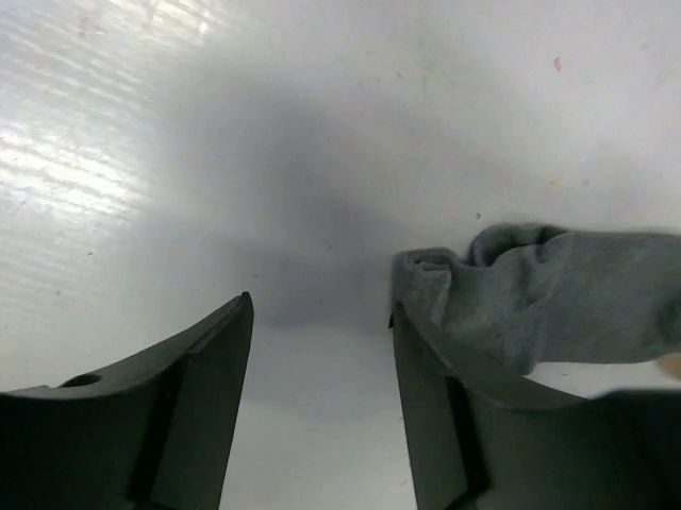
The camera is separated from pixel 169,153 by 15.6 cm.
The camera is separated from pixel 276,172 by 17.0 cm.
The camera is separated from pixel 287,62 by 15.5 cm.
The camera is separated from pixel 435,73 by 17.2 cm.
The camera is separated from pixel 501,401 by 6.1 cm.
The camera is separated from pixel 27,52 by 13.2 cm.
